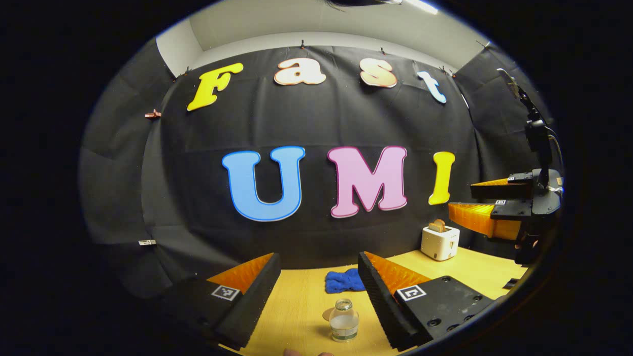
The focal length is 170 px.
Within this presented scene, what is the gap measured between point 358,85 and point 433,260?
104.8 centimetres

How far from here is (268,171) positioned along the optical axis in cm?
59.9

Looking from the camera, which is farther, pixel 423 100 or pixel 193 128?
pixel 423 100

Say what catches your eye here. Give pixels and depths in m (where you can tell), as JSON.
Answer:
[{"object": "white toaster", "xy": [439, 242], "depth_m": 0.563}, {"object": "water bottle", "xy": [343, 320]}, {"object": "crumpled blue cloth", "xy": [344, 281], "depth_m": 0.568}, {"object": "wooden table", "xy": [300, 305]}]

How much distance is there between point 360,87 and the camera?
2.052 feet

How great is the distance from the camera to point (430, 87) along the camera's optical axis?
0.655 m

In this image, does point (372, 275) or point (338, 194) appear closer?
point (372, 275)

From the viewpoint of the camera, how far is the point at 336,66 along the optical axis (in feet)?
2.011

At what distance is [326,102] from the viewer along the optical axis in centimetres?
61.9

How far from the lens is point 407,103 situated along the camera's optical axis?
2.107ft

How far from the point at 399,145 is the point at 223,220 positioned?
856 mm

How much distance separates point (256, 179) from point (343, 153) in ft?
1.163

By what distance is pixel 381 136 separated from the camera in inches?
25.28

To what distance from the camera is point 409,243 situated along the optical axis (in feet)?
2.348

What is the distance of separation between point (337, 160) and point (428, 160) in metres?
0.467

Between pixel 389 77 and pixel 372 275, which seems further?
pixel 389 77

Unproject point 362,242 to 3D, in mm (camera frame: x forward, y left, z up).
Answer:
(676, -207, -334)

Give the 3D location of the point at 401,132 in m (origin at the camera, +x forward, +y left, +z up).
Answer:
(0.648, -0.382, 0.236)
